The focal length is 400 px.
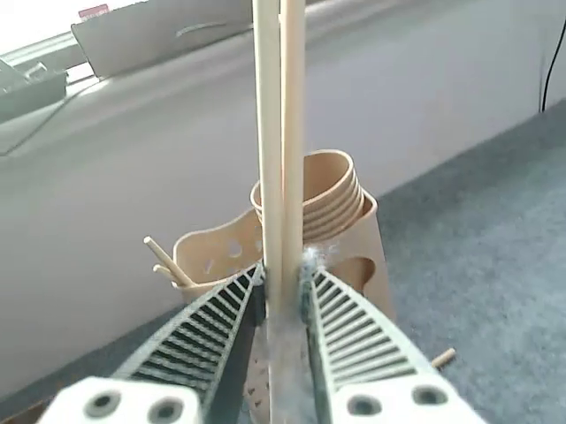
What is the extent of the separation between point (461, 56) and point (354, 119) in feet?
0.608

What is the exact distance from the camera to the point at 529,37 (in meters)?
0.602

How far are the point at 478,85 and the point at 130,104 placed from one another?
1.609 ft

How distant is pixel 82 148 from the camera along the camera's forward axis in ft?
1.371

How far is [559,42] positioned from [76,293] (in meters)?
0.789

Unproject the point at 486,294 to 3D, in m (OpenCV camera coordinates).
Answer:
(0.194, 0.079, 0.382)

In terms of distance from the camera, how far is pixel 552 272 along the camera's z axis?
0.381 metres

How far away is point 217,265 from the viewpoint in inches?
12.96

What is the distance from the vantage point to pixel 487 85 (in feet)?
1.976

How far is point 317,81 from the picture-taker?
496mm

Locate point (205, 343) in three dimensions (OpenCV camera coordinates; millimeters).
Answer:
(-19, 32, 96)

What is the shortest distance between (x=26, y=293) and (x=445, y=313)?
441 mm

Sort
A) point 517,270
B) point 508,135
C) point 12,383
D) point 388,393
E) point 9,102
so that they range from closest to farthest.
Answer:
point 388,393
point 9,102
point 517,270
point 12,383
point 508,135

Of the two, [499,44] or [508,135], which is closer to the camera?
[499,44]

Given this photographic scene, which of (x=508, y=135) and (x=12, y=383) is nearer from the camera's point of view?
(x=12, y=383)

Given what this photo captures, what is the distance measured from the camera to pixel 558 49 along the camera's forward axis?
24.96 inches

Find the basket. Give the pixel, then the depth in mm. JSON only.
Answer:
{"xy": [208, 257], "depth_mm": 324}

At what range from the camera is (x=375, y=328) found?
0.097 metres
